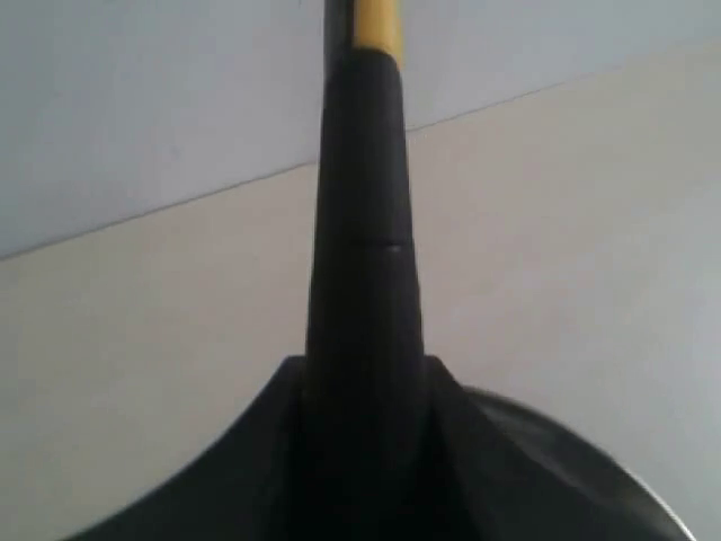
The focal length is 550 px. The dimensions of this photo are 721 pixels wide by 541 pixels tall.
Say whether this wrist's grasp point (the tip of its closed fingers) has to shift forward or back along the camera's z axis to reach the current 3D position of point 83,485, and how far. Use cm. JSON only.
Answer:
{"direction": "forward", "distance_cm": 15.4}

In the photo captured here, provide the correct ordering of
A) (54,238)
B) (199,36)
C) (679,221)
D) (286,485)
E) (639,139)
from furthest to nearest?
(639,139) → (679,221) → (54,238) → (199,36) → (286,485)

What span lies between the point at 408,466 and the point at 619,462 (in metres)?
0.258

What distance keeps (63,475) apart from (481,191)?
324 mm

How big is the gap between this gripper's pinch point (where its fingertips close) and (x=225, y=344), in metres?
0.224

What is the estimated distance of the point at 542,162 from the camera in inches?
17.89

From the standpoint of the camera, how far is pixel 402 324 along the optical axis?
8.9 centimetres

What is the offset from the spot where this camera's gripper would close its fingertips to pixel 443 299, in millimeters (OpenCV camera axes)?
(53, 3, 239)

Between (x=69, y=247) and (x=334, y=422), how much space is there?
13.32 inches

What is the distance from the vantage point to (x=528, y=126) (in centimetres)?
48.5

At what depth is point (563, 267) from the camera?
1.252 feet

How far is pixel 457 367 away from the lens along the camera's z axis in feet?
1.072

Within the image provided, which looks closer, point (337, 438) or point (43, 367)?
point (337, 438)

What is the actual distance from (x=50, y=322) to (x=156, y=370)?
0.073 meters

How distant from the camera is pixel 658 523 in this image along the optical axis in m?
0.269

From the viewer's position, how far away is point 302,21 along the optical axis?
32.9cm

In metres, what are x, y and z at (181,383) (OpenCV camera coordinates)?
(-0.098, 0.077, 0.310)

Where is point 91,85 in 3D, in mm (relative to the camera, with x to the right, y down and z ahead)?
(-141, -85, 296)

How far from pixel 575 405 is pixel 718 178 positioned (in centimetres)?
26.0

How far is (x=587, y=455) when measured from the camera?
0.947 ft

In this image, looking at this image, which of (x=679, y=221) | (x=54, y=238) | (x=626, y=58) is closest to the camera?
(x=54, y=238)

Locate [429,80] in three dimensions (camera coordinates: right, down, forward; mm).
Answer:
(55, -126, 426)

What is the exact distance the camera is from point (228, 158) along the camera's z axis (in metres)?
0.382

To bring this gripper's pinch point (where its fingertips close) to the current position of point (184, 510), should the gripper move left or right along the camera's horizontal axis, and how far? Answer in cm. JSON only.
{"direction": "left", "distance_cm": 2.1}

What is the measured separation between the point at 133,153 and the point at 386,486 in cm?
31.1

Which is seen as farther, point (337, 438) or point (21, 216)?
point (21, 216)

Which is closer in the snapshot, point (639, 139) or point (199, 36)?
point (199, 36)
